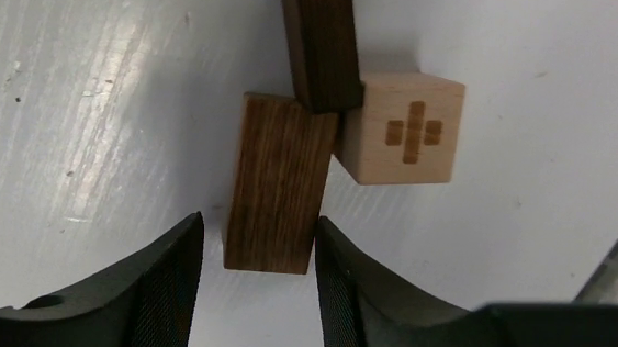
Give me the width of the short dark brown block, please.

2.8cm

Measure the short dark brown block for me, longest side.

5.7cm

Farther one, the short dark brown block or the long dark bar?

The short dark brown block

